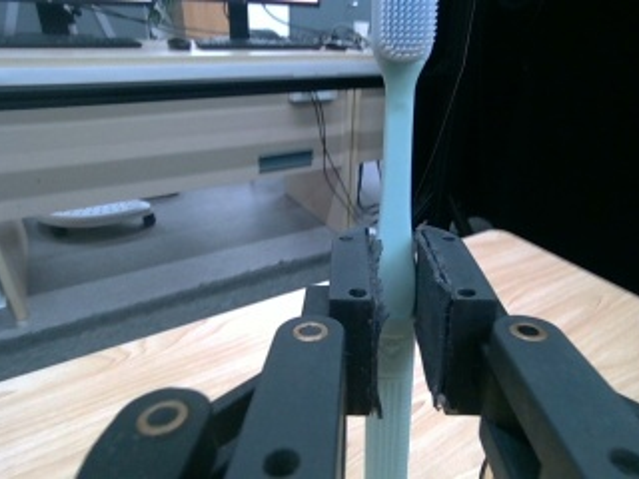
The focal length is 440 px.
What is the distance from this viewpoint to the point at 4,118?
116.6 cm

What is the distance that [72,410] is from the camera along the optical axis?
1.111 ft

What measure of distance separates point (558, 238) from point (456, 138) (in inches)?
19.98

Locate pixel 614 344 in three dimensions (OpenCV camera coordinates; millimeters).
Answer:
(288, 103, 402)

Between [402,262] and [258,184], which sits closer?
[402,262]

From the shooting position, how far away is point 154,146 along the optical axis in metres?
1.379

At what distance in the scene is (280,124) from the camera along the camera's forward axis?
1549mm

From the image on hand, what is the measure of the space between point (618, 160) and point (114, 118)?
55.91 inches

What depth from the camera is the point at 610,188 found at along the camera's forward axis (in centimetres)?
116.2

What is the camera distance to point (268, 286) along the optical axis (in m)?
1.579

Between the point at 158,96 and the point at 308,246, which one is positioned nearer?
the point at 158,96

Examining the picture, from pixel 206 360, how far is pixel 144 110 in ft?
3.702

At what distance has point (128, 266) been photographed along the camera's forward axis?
1664 millimetres

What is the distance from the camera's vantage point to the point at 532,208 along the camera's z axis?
57.00 inches

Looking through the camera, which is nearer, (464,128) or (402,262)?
(402,262)

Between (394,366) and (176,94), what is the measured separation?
1085mm

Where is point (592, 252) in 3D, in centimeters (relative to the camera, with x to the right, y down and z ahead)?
(82.6, 3.9, 125.4)
